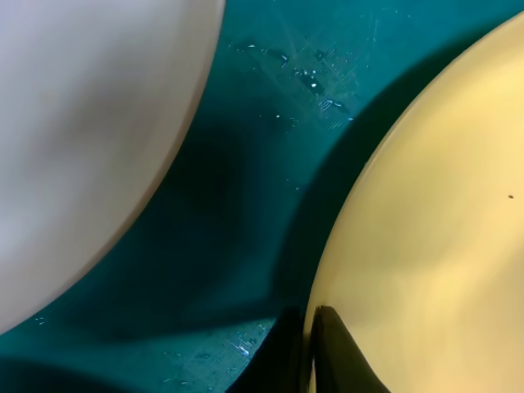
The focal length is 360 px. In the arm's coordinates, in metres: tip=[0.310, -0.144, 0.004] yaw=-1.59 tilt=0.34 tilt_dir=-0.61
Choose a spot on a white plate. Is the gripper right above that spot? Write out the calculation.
White plate: at (57, 142)
Where the gripper would land: (300, 304)
Gap right in the image ≈ -0.058 m
Gap up in the image ≈ 0.048 m
Image right, in the arm's axes = (cos(yaw), sin(yaw)) = (cos(-1.59), sin(-1.59)) = (-0.019, -1.000)
Image up, in the arm's axes = (-sin(yaw), cos(yaw)) = (1.000, -0.019)
Move = gap right × image right + gap up × image up = -0.058 × (-0.019, -1.000) + 0.048 × (1.000, -0.019) = (0.049, 0.057) m
Target = tip + move = (0.310, -0.144) + (0.049, 0.057) = (0.359, -0.087) m
Distance to move = √(0.049² + 0.057²) = 0.075 m
Lined up (within 0.02 m)? 0.075 ≥ 0.02, so no
